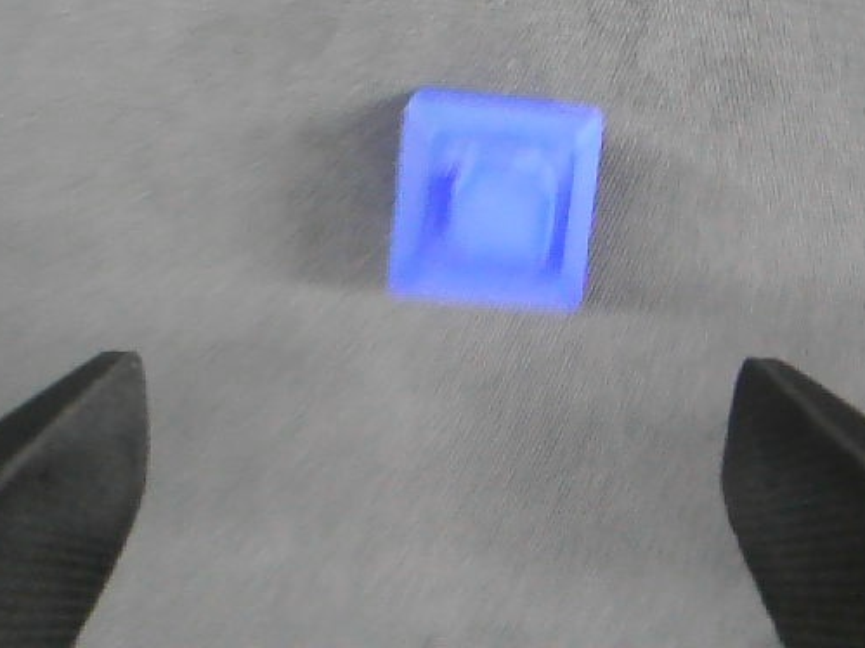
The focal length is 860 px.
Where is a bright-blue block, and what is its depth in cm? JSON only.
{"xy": [494, 170], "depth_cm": 18.5}
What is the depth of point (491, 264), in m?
0.203
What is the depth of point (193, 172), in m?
0.274
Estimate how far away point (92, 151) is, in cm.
27.3
